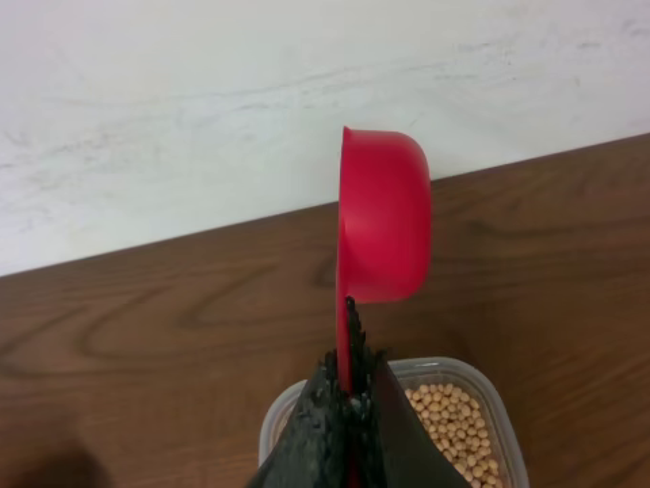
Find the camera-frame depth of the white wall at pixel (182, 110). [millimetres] 378 mm
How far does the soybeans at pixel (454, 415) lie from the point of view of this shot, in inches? 11.6 in
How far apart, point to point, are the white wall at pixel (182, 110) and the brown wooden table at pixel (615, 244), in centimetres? 41.6 cm
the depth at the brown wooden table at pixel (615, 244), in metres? 0.406 m
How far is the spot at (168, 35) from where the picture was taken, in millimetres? 328 mm
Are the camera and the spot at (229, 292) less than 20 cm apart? No
